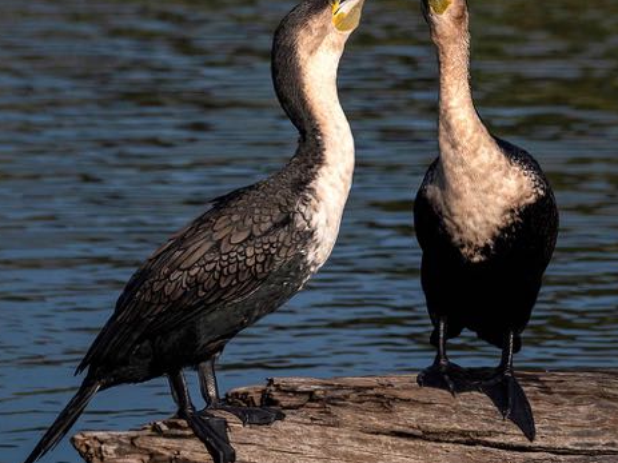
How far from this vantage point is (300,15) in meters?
14.0

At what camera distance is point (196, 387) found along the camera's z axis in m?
18.3

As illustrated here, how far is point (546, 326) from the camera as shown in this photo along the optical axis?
828 inches

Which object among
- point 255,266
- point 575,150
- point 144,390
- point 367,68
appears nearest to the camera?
point 255,266

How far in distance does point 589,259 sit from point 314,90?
1011cm

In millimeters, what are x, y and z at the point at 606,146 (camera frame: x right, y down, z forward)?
(2216, -636, 29519)

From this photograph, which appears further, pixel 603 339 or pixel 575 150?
pixel 575 150

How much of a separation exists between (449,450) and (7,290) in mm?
8552

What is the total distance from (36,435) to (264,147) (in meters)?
11.3

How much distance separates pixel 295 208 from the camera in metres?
13.6

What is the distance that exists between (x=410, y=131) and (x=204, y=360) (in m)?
16.4

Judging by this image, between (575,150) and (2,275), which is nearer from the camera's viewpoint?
(2,275)

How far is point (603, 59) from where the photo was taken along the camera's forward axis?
36.1 meters

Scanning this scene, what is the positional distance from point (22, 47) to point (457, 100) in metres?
22.6

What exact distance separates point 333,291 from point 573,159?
6373 mm

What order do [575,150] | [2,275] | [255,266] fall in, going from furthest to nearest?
[575,150] > [2,275] > [255,266]

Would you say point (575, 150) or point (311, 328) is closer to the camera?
point (311, 328)

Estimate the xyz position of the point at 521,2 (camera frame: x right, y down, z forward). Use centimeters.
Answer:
(224, -242, 4177)

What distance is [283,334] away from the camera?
20991 millimetres

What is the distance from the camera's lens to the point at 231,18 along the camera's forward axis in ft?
132

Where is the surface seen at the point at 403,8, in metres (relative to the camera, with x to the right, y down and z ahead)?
(1.02, -2.39, 42.54)

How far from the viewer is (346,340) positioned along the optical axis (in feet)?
67.3

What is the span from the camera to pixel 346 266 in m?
23.6
